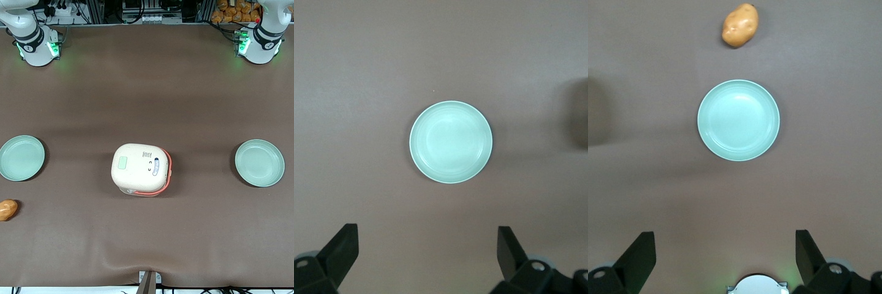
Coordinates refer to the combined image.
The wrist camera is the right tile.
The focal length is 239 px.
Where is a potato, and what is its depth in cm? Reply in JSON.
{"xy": [740, 25], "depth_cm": 49.9}
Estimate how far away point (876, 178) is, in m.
0.633
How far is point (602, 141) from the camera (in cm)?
60.2
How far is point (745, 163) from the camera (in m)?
0.620
